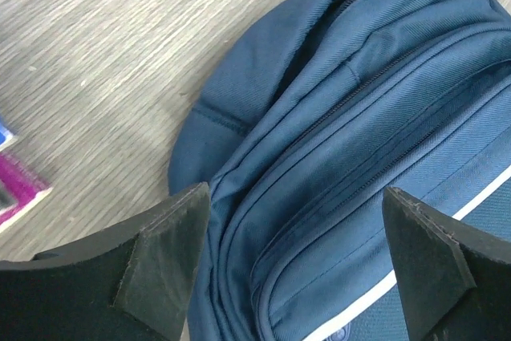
How far must the fingertips go to be at the bag seen at [387, 84] in m? Use a full sentence. The gap from the gripper tips to the bag seen at [387, 84] is around 0.077 meters.
